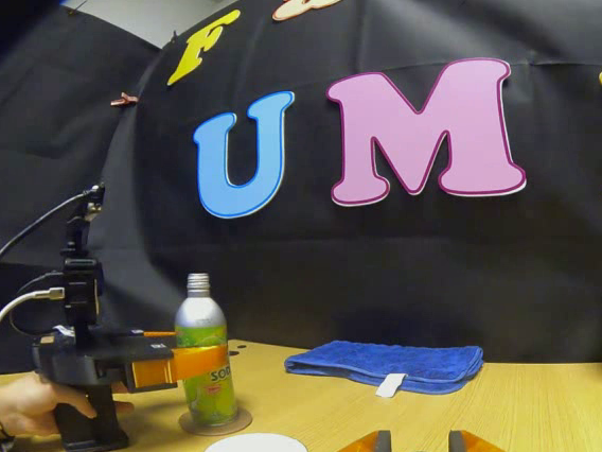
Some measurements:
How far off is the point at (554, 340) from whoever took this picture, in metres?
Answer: 0.446
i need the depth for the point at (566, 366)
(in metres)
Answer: 0.410
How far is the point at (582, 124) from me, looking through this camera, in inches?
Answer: 16.2
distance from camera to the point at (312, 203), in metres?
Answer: 0.752
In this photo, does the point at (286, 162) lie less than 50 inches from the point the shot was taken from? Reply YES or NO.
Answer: YES.
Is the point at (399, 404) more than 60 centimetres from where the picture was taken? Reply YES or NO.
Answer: NO.
